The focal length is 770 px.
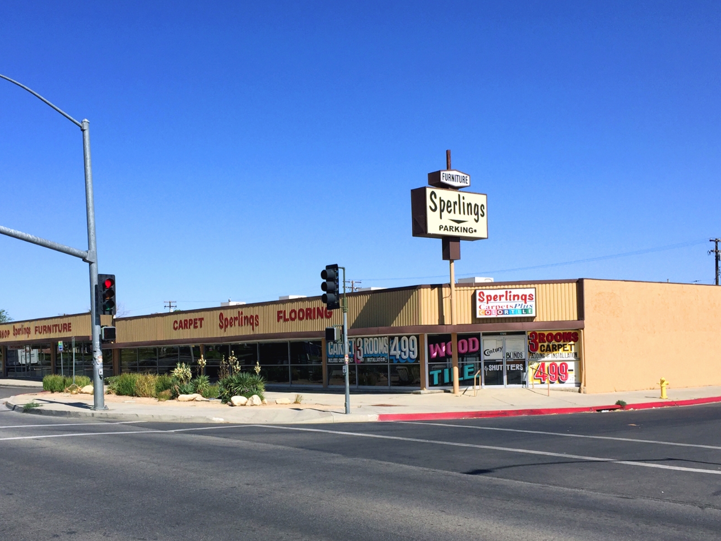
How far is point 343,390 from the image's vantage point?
3274 cm

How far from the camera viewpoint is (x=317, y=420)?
2114 cm

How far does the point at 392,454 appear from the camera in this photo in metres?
14.0

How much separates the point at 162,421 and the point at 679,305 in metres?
22.8

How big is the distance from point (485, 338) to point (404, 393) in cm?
389

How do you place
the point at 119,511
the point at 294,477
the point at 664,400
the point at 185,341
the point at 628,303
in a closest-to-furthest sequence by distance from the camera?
the point at 119,511
the point at 294,477
the point at 664,400
the point at 628,303
the point at 185,341

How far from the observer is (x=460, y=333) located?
29929 mm

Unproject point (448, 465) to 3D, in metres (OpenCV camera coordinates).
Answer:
(1.45, 3.21, 12.69)

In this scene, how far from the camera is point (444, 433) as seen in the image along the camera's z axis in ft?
57.8

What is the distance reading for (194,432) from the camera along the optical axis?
718 inches

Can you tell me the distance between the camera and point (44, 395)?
33.5 meters

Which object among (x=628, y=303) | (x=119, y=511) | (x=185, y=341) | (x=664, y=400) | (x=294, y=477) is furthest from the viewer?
(x=185, y=341)

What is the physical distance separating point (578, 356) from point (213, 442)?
18474 mm

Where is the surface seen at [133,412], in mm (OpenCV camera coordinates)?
(-6824, 4271, 22733)

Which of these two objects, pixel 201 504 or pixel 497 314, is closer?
pixel 201 504

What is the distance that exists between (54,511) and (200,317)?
106 ft

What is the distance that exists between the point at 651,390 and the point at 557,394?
5.22 metres

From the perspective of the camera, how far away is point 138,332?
149ft

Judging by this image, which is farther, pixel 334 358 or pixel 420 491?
pixel 334 358

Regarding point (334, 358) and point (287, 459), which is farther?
point (334, 358)

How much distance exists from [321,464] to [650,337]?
23345mm

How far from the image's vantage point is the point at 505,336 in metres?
30.4

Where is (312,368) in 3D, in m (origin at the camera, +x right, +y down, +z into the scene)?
(-2.22, 4.52, 35.19)
